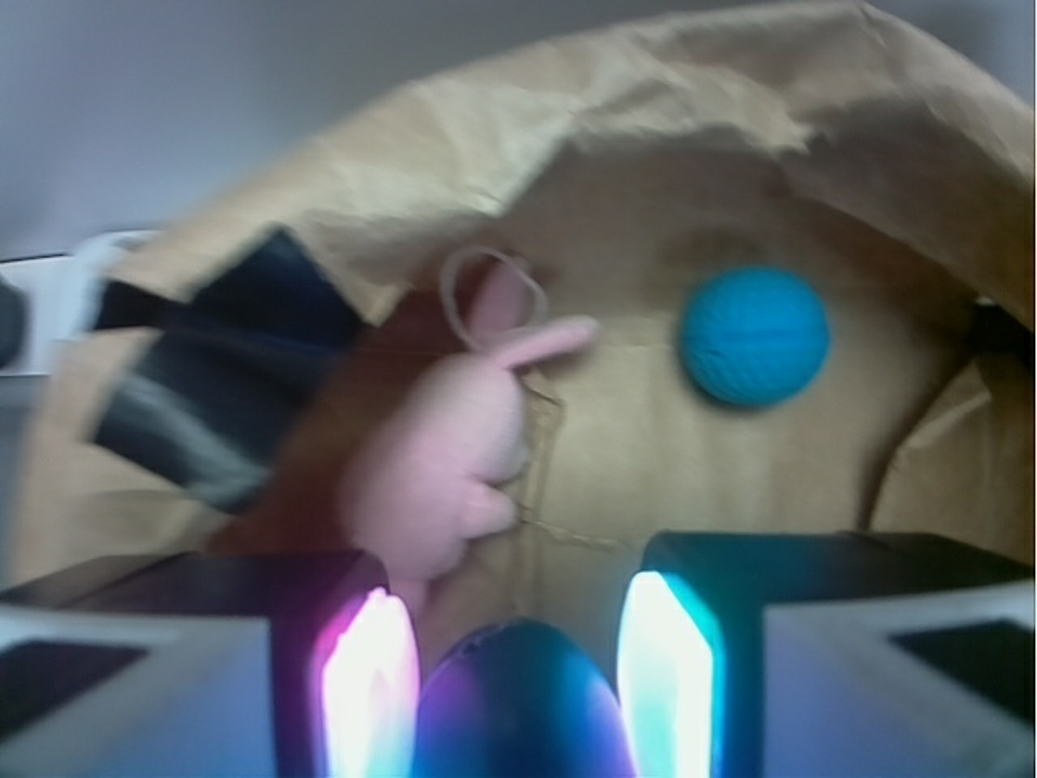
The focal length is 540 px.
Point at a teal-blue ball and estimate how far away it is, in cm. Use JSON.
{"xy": [754, 328], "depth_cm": 13.7}
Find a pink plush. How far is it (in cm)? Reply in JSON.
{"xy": [418, 495], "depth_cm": 13.8}
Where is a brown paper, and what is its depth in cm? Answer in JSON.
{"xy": [812, 138], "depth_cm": 9.3}
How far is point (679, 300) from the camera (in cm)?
17.1
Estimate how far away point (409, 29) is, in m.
0.18
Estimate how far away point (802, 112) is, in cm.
9.0
